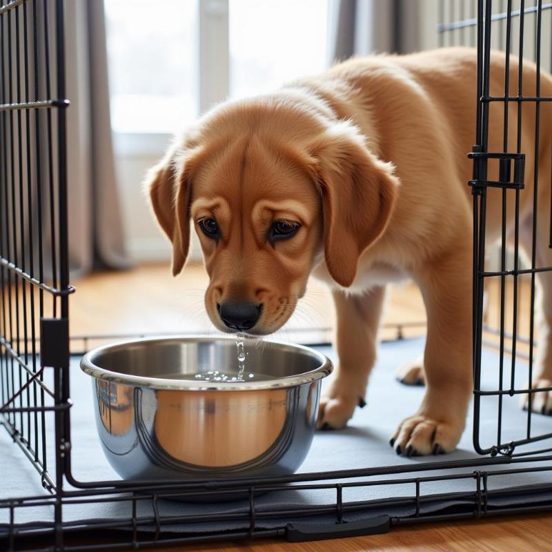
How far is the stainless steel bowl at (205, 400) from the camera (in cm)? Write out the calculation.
Endpoints: (80, 367), (332, 367)
Actual span ≈ 16.7 cm
Span in the image = 332 - 80 = 252 px
Focal length ≈ 1350 px
Depth = focal length * actual span / span in the image = 1350 * 16.7 / 252 = 89.5 cm
